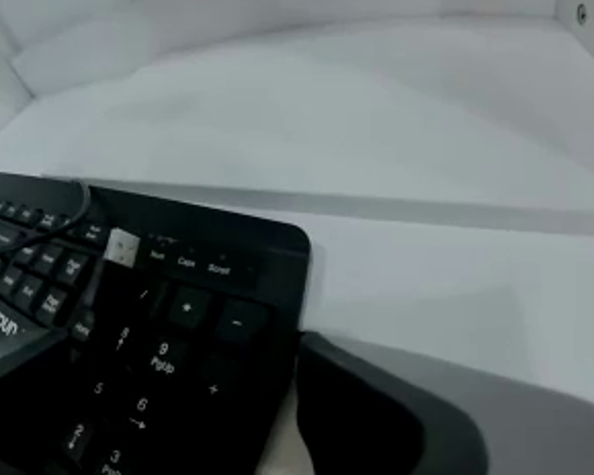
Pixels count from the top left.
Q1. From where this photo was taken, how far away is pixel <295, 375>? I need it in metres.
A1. About 0.11 m from the camera.

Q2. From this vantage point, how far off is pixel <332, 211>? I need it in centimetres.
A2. Somewhere near 14 cm.

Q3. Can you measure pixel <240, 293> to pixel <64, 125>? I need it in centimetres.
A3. They're about 30 cm apart.

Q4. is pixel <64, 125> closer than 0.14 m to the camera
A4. Nope

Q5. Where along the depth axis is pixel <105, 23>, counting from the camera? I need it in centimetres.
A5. Roughly 26 cm.

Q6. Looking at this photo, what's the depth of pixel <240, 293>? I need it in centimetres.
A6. Estimated at 11 cm.

